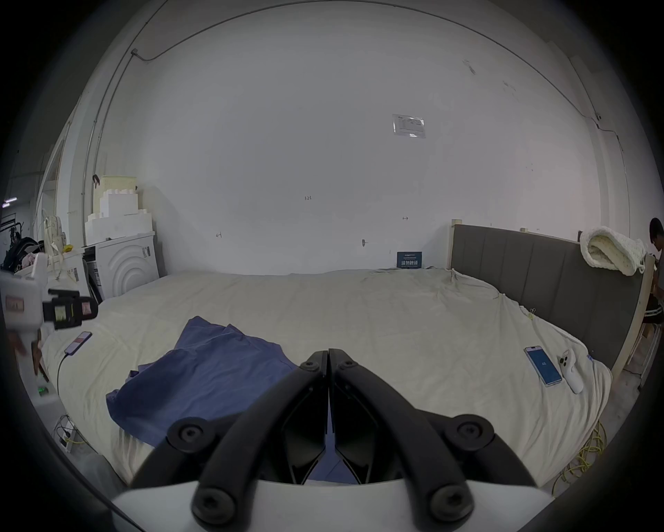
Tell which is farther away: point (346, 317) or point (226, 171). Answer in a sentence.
The more distant is point (226, 171).

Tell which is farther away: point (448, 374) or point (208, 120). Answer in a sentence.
The more distant is point (208, 120).

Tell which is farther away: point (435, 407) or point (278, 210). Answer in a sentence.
The more distant is point (278, 210).

